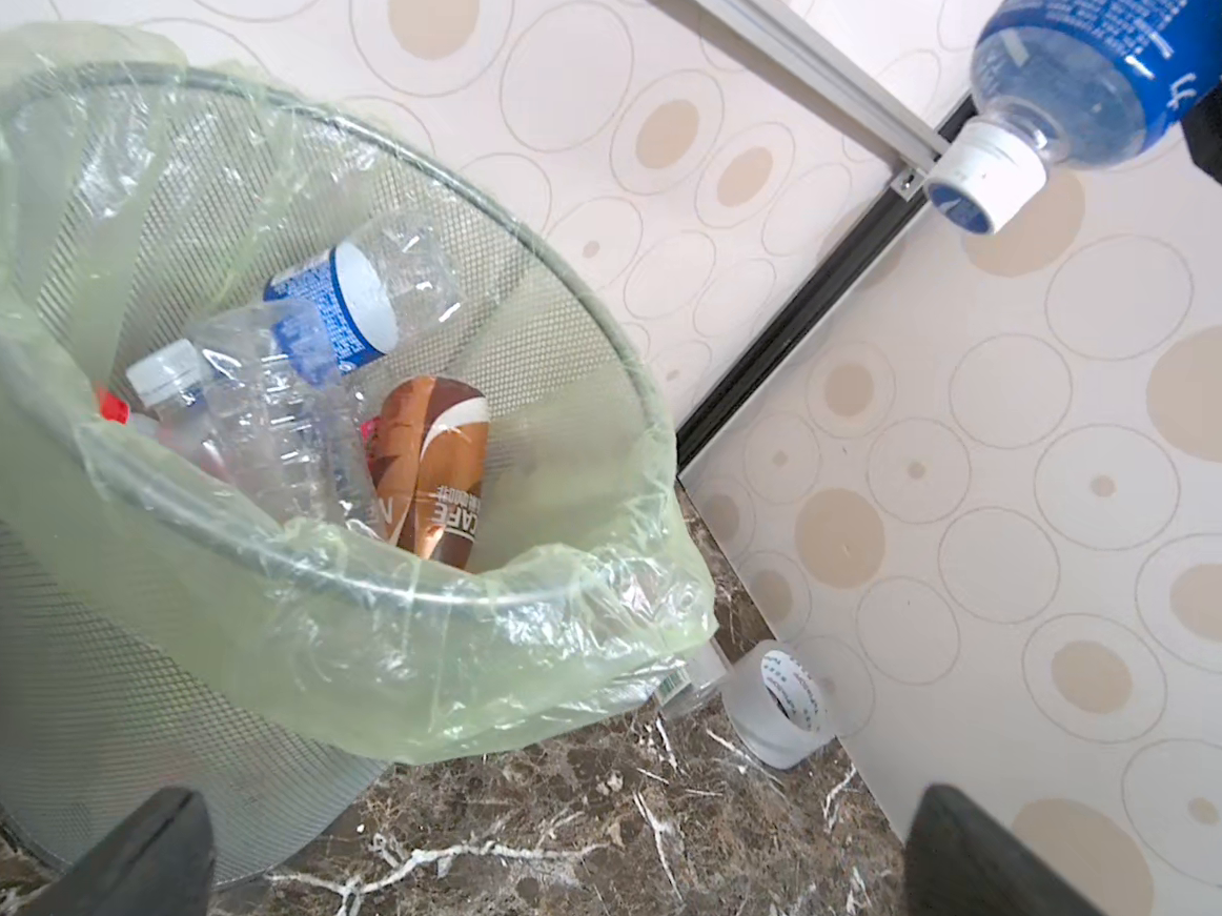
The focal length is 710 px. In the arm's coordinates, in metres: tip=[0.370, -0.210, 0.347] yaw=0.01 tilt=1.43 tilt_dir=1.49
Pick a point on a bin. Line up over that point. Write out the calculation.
Bin: at (77, 672)
Where the gripper would land: below the image
Offset right in the image ≈ -0.078 m
Offset up in the image ≈ 0.095 m
Image right, in the arm's axes = (cos(yaw), sin(yaw)) = (cos(0.01), sin(0.01)) = (1.000, 0.010)
Image up, in the arm's axes = (-sin(yaw), cos(yaw)) = (-0.010, 1.000)
Move = offset right × image right + offset up × image up = -0.078 × (1.000, 0.010) + 0.095 × (-0.010, 1.000) = (-0.079, 0.094) m
Goal = tip + move = (0.370, -0.210) + (-0.079, 0.094) = (0.291, -0.116) m
Distance to move = √((-0.079)² + 0.094²) = 0.123 m
Lined up to begin with (within 0.02 m)? 0.123 ≥ 0.02, so no
